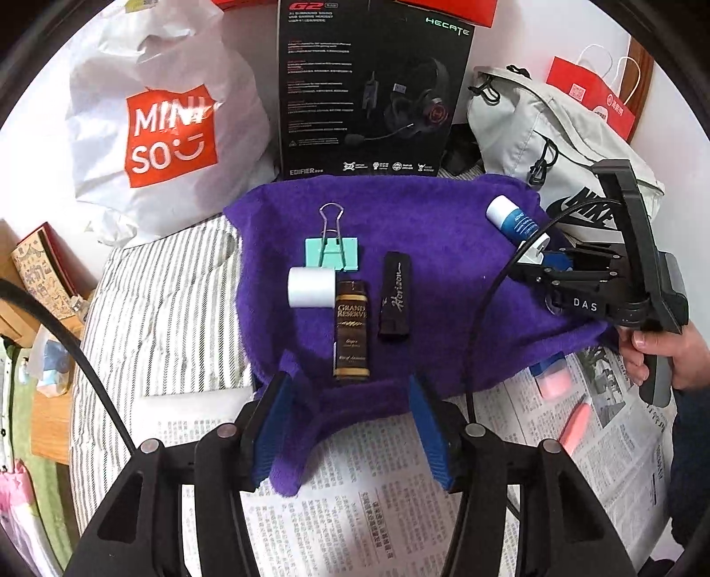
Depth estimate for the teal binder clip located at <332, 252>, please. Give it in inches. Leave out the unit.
8.3
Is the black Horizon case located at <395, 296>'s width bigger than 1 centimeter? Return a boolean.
True
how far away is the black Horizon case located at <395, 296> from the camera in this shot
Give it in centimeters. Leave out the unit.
19.4
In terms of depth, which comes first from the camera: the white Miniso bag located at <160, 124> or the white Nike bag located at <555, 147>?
white Miniso bag
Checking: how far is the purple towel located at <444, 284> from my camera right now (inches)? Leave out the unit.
8.6
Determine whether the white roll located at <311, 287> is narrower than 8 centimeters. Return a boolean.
True
